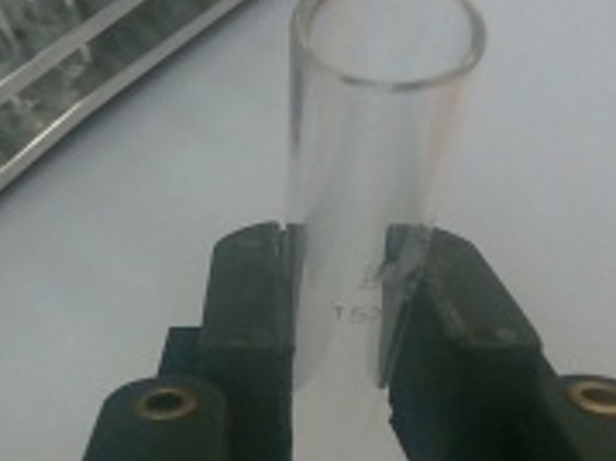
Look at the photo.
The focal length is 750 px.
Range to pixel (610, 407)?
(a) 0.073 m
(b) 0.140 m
a
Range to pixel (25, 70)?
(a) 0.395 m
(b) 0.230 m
b
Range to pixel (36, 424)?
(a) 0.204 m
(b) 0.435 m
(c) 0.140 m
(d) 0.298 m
a
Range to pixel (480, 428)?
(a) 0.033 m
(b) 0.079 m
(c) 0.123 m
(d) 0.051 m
b
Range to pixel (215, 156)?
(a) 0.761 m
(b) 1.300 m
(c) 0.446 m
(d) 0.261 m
d
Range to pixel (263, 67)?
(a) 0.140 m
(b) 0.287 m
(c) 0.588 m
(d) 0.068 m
b
